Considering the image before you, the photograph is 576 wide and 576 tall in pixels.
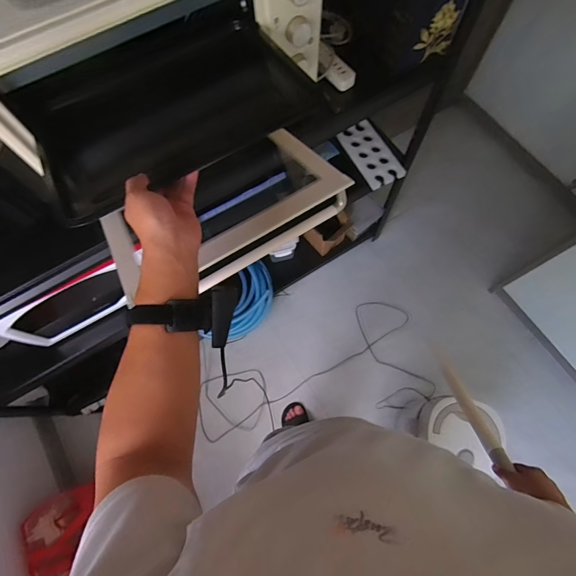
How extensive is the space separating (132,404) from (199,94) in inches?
21.06

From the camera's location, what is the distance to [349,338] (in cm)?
154.7

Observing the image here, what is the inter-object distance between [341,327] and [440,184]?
853 millimetres

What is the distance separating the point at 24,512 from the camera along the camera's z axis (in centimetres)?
99.8

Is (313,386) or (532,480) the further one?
(313,386)

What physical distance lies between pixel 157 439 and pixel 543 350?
164.2 cm

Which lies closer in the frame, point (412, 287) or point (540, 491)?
point (540, 491)

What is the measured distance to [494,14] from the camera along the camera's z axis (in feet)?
4.481

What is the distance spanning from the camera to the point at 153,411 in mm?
341

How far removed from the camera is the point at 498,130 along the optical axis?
1.775m

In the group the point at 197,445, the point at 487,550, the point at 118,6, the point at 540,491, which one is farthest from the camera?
the point at 197,445

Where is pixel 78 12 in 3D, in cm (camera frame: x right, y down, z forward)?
(-27.8, -36.6, 46.6)

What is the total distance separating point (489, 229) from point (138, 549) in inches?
72.71

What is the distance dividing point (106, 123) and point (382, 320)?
128.5cm

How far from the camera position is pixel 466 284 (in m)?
1.557

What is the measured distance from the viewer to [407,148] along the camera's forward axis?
3.704 ft

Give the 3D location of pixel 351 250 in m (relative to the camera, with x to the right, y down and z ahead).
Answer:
(0.288, -0.170, 1.587)

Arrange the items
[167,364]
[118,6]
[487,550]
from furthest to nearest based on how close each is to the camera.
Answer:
1. [118,6]
2. [167,364]
3. [487,550]

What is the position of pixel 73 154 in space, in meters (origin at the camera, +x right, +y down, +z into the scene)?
(-0.353, -0.219, 0.578)

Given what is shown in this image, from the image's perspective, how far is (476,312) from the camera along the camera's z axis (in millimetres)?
1533

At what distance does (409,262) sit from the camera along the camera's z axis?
62.78 inches

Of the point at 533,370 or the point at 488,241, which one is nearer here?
the point at 533,370

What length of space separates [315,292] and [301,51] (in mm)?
1036
